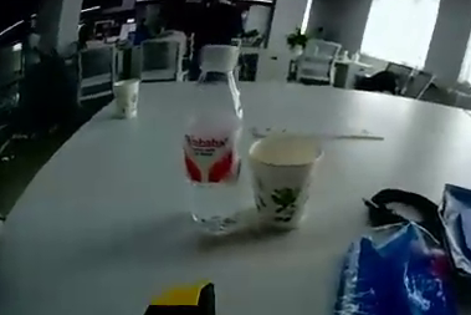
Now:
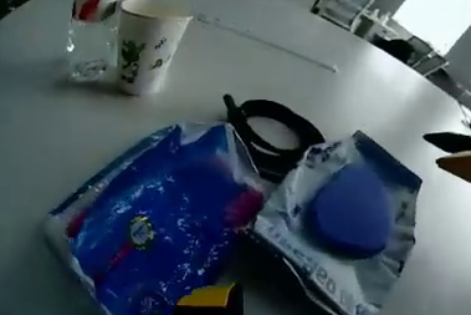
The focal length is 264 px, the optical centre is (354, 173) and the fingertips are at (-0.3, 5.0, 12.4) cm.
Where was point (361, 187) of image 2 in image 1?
out of view
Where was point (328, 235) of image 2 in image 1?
out of view
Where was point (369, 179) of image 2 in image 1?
out of view
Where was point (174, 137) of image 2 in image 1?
[365, 247]
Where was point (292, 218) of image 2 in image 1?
[466, 259]
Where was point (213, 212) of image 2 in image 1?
[427, 279]
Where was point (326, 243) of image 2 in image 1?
out of view
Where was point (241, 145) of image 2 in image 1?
[424, 231]
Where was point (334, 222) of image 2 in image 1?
out of view
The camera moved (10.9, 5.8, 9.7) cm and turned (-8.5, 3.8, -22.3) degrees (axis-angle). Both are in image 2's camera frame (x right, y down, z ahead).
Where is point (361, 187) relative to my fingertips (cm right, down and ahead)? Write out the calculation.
Same point in image 1: out of view, so can't triangulate
Depth ~ 24.9 cm
Right of the camera = (x - centre x) * depth / focal length = (361 - 354) * 24.9 / 264 = 0.7 cm
Down from the camera = (y - centre y) * depth / focal length = (187 - 173) * 24.9 / 264 = 1.3 cm
From the fingertips = (right, down, depth) - fingertips = (0.7, 1.3, 24.9) - (-0.3, 5.0, 12.4) = (1.0, -3.7, 12.5) cm
Between the fingers? no
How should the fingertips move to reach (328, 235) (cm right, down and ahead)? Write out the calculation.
Same point in image 1: out of view, so can't triangulate
Depth ~ 18.7 cm
Right of the camera = (x - centre x) * depth / focal length = (328 - 354) * 18.7 / 264 = -1.8 cm
Down from the camera = (y - centre y) * depth / focal length = (235 - 173) * 18.7 / 264 = 4.4 cm
From the fingertips = (right, down, depth) - fingertips = (-1.8, 4.4, 18.7) - (-0.3, 5.0, 12.4) = (-1.5, -0.6, 6.3) cm
Between the fingers? no
